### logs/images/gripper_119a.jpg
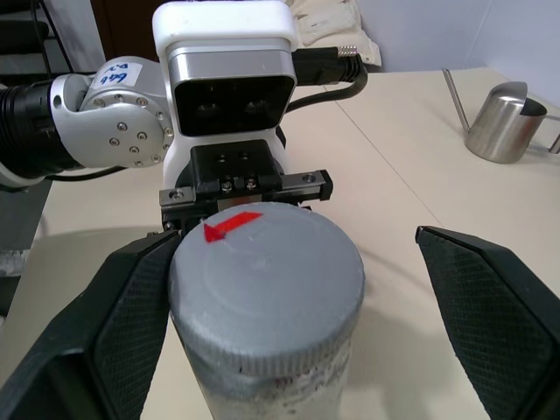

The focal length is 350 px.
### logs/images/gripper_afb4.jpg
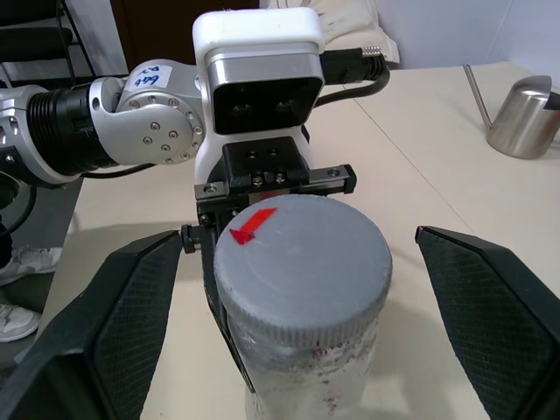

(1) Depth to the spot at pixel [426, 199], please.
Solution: The spot at pixel [426, 199] sits about 407 millimeters away.
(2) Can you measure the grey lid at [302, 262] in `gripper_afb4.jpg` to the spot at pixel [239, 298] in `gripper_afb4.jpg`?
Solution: I'd say 18 millimeters.
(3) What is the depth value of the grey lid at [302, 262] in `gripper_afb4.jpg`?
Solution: The grey lid at [302, 262] in `gripper_afb4.jpg` sits about 88 millimeters away.
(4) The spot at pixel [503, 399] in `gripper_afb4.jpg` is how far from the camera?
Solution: I'd say 67 millimeters.
